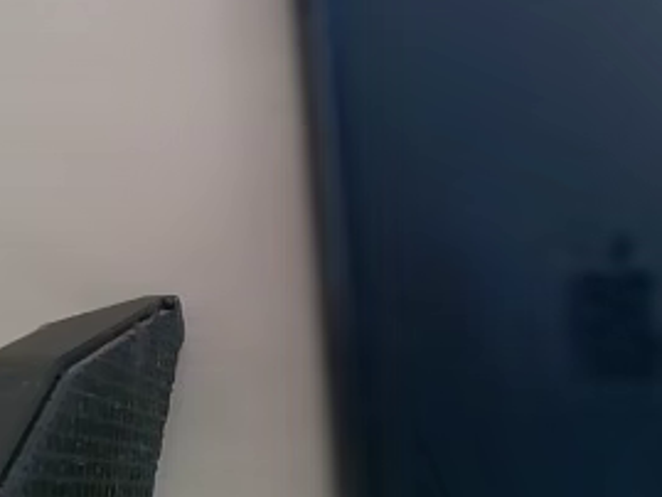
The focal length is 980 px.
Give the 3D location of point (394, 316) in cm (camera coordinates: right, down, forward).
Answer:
(0.7, 0.7, 10.4)

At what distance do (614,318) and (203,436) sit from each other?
51mm

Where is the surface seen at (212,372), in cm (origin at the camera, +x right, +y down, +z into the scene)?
(-1.2, 1.3, 10.6)

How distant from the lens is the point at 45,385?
7.4cm

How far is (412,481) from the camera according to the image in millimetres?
102

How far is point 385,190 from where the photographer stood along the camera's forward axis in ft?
0.349

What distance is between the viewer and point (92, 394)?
0.080 metres

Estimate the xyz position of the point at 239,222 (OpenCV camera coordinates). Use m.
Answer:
(-0.010, -0.003, 0.112)

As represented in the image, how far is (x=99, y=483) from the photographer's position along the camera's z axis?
0.262 feet

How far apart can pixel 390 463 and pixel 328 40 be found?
0.152 ft

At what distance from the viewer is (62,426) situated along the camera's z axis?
0.073m

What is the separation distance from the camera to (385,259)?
0.105 meters

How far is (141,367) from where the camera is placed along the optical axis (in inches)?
3.54

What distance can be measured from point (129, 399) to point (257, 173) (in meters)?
0.034

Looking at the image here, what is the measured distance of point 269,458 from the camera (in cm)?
10.7
